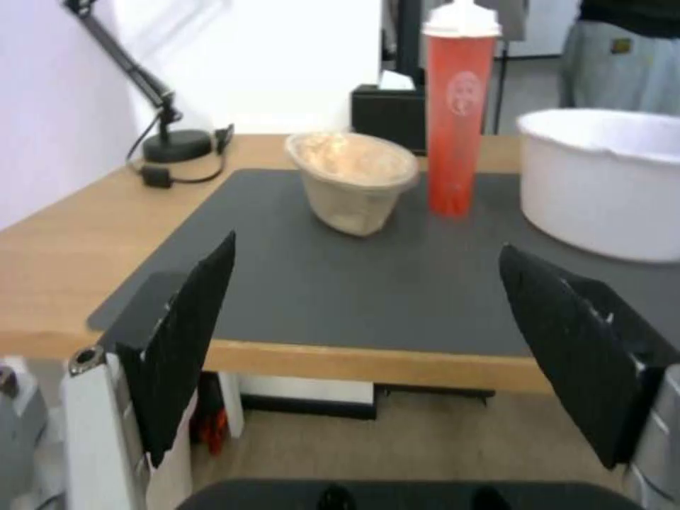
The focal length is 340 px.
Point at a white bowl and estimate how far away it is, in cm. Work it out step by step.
Pixel: (355, 202)
Edge pixels: (303, 184), (412, 184)
Apparent size = 412 - 303 = 109 px
True size ≈ 13.5 cm
Depth = focal length · true size / apparent size = 340 · 13.5 / 109 = 42.1 cm
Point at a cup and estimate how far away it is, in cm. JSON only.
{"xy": [461, 29], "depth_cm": 37.5}
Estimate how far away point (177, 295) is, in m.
0.09
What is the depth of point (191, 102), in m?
0.92
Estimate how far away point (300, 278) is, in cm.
36.1
